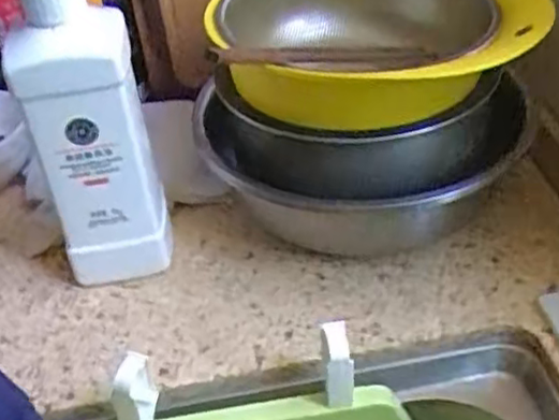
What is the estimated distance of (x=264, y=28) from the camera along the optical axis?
0.705 meters

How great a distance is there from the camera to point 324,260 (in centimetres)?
60.1

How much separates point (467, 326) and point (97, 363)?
0.897 ft

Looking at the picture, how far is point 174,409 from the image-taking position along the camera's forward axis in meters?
0.512

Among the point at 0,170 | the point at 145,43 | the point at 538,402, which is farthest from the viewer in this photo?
the point at 145,43

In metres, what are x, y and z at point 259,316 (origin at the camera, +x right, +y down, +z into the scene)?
(-0.016, 0.082, 0.569)

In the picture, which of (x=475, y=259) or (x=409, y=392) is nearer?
(x=409, y=392)

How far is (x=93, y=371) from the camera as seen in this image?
0.535 meters

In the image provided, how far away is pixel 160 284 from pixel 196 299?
0.114ft

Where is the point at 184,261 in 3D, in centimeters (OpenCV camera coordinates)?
(-8.0, 4.3, 61.3)

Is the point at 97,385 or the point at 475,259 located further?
the point at 475,259

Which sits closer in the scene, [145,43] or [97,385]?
[97,385]

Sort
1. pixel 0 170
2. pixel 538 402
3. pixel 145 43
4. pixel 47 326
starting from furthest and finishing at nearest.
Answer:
pixel 145 43
pixel 0 170
pixel 47 326
pixel 538 402

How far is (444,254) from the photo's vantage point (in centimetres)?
60.1

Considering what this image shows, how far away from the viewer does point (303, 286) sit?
58.4 cm

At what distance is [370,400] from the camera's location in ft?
1.633

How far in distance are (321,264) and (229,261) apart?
7.9 cm

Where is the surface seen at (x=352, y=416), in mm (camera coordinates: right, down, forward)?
(49, 138, 499)

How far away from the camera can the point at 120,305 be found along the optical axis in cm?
58.2

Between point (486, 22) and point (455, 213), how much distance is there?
0.158 m

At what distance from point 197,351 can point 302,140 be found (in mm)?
174

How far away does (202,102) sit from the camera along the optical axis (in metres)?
0.595

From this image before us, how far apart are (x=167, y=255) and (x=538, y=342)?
0.954ft
